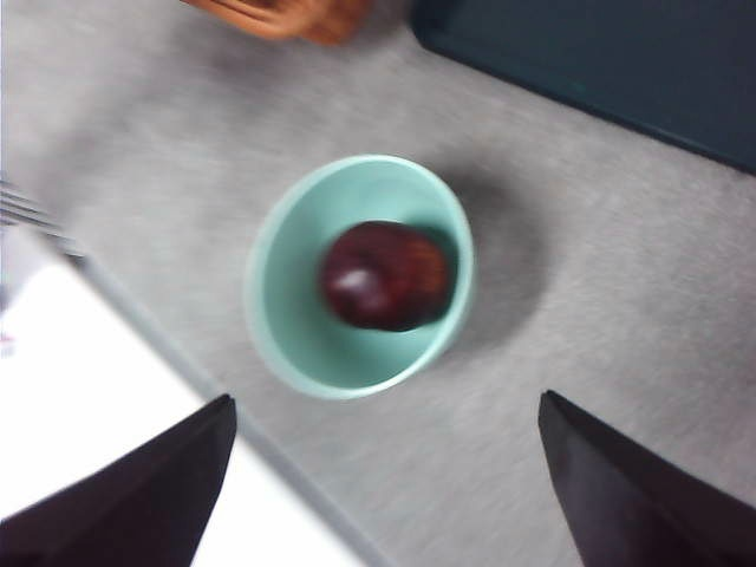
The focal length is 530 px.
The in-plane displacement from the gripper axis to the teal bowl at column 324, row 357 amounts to 3 cm to the left and 7 cm down.
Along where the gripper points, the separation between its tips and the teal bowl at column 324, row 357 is 14 cm.
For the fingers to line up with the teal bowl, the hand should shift 3 cm to the left.
